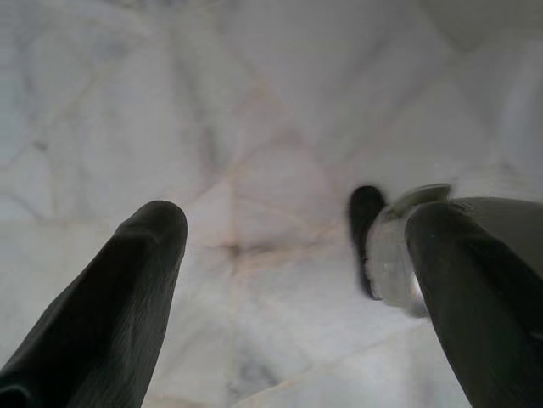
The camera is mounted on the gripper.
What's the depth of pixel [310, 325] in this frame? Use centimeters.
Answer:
Around 60.5 centimeters.
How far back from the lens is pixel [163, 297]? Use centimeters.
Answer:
Around 8.1 centimeters.
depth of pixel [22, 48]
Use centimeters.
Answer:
Around 77.6 centimeters.
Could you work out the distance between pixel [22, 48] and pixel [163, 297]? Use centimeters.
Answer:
Around 96.5 centimeters.
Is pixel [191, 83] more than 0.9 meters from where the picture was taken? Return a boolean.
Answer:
False
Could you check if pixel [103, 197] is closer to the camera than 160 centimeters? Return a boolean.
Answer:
True
